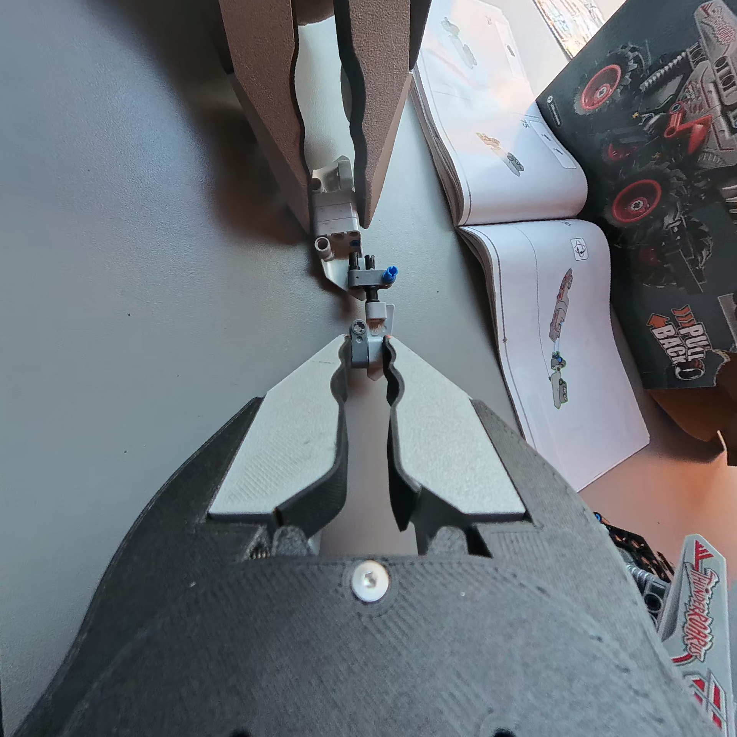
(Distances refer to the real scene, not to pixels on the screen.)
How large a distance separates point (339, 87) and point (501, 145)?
4.66 inches

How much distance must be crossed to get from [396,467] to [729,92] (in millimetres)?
287

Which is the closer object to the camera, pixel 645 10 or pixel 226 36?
pixel 226 36

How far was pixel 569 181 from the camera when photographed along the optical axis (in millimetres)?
234

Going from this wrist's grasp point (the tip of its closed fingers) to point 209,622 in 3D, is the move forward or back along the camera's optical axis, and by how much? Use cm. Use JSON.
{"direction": "back", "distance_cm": 10.8}

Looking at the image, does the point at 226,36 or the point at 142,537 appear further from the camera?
the point at 226,36

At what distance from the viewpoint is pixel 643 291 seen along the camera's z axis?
0.782ft

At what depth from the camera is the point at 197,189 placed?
0.147 metres

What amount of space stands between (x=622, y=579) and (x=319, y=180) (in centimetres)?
18.1

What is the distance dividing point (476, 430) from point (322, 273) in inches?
4.65

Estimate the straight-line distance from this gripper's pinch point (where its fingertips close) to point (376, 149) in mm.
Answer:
86

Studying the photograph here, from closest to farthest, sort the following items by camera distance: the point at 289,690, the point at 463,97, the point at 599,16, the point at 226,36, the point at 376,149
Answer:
1. the point at 289,690
2. the point at 226,36
3. the point at 376,149
4. the point at 463,97
5. the point at 599,16

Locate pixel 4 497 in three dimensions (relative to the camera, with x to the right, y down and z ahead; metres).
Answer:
(-0.124, 0.044, 0.106)

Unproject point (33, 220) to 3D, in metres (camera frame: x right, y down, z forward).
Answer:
(-0.131, -0.058, 0.121)

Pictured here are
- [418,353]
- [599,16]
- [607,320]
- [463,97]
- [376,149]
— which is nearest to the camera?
[376,149]

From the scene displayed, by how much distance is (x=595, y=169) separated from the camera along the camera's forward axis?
0.240m

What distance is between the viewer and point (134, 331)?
0.128 meters

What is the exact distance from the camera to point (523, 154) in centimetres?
22.5

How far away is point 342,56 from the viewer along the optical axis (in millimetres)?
128

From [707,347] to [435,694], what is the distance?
0.965ft

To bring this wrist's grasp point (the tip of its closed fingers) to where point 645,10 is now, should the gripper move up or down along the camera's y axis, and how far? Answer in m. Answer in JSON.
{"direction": "up", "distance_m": 0.210}

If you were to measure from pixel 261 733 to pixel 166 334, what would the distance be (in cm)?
13.4

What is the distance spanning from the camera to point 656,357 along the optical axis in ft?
0.802

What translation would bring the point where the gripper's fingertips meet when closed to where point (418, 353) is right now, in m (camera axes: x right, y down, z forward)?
(0.030, 0.005, 0.027)

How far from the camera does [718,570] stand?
4.81 inches

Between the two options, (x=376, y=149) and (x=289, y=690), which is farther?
(x=376, y=149)

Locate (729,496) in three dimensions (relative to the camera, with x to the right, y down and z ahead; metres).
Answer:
(0.327, 0.116, 0.280)
